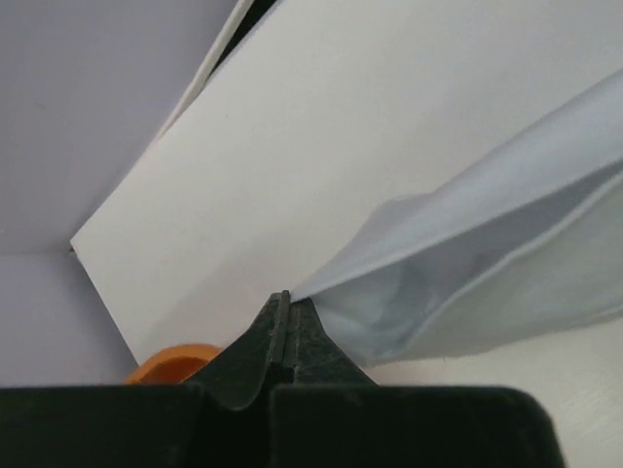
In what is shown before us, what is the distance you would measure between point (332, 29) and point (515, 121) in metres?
0.214

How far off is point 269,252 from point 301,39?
0.238 meters

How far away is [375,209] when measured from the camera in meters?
0.457

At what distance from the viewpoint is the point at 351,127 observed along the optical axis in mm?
471

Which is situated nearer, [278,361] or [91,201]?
[278,361]

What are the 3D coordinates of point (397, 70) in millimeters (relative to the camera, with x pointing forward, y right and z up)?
(454, 86, 163)

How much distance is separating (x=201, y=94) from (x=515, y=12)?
35.2 centimetres

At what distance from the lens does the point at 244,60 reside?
1.737 ft

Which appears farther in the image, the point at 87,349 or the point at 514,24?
the point at 87,349

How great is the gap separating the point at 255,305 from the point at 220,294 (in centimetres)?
4.9

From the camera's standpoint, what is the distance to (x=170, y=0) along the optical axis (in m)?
0.477

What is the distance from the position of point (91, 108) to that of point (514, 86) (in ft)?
1.442

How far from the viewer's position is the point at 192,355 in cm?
33.4

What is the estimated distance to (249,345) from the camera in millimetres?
95

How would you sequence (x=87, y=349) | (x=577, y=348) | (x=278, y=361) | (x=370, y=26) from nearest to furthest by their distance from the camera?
1. (x=278, y=361)
2. (x=577, y=348)
3. (x=370, y=26)
4. (x=87, y=349)

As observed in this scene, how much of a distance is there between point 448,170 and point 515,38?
0.130 metres

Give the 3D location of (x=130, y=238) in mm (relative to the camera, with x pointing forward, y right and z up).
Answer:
(589, -239, -6)

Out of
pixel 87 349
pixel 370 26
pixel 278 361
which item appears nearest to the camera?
pixel 278 361

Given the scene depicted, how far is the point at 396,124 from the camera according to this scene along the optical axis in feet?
1.483

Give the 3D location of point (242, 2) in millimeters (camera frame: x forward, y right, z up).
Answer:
(539, -82, 273)

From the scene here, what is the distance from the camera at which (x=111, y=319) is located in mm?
640

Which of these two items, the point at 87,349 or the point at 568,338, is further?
the point at 87,349

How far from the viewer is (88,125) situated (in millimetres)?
517
